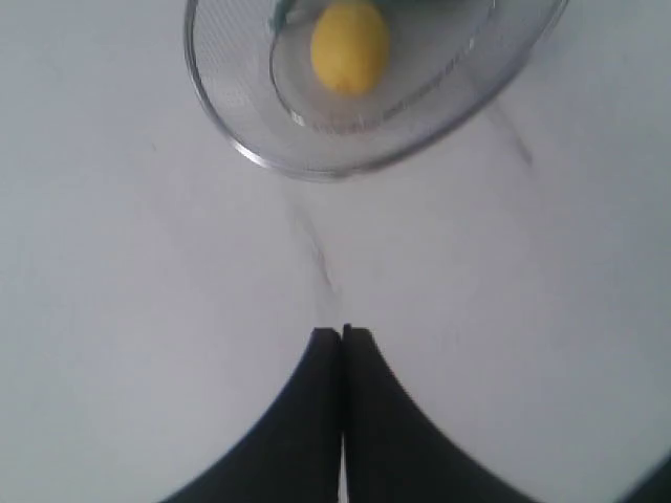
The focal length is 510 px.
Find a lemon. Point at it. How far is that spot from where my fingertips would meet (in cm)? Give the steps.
Where the fingertips would meet: at (341, 365), depth: about 12.0 cm
Lemon: at (350, 36), depth: about 35.3 cm
Forward = object depth - fingertip depth = 35.3 - 12.0 = 23.3 cm
Right of the fingertips: about 1.0 cm
Down from the fingertips: about -16.3 cm
Total distance = sqrt(forward^2 + right^2 + down^2) = sqrt(23.3^2 + 1.0^2 + (-16.3)^2) = 28.5 cm
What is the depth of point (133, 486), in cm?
37.1
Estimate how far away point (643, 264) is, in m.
0.38
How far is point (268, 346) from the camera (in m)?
0.39
